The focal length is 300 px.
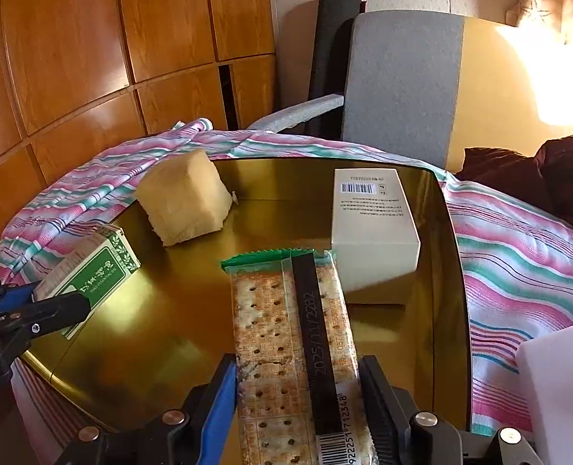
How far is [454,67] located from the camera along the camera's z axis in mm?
682

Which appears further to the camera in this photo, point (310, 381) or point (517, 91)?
point (517, 91)

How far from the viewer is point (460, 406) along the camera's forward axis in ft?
0.29

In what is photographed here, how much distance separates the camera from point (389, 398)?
7.8cm

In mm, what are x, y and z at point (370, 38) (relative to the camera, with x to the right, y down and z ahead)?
(264, -671, 815)

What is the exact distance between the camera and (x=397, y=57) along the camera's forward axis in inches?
30.81

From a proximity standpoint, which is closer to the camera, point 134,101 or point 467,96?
point 467,96

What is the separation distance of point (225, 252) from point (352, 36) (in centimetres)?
96.4

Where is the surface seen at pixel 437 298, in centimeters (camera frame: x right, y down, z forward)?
(10.3, 4.2, 17.9)

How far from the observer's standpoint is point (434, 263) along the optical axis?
20.6cm

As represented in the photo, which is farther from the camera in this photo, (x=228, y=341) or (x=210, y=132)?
(x=210, y=132)

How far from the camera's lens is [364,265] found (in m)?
0.16

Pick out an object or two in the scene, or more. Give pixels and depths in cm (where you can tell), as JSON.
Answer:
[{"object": "white foam block", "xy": [564, 401]}, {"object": "white rectangular box", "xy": [371, 232], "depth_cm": 16.2}]

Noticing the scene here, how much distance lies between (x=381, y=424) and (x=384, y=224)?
0.12m

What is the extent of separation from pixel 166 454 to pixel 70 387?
0.589ft

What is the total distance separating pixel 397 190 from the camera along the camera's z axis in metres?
0.20

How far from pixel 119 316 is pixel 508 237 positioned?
374 millimetres

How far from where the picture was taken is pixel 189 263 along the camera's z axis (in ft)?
0.83
